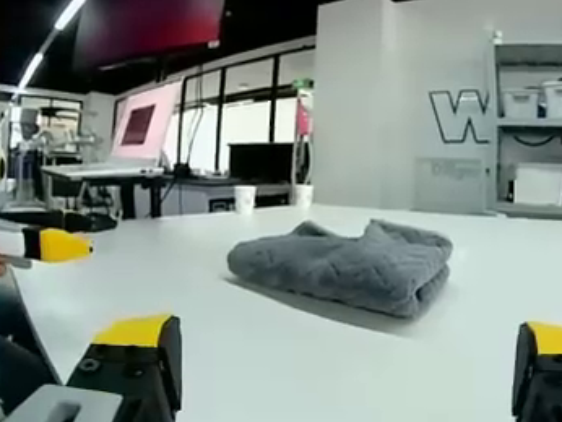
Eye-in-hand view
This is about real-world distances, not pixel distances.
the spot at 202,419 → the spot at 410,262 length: 24.5 cm.
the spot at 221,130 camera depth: 479.4 cm.
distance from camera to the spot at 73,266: 42.5 cm.
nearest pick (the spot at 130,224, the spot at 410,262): The spot at 410,262.
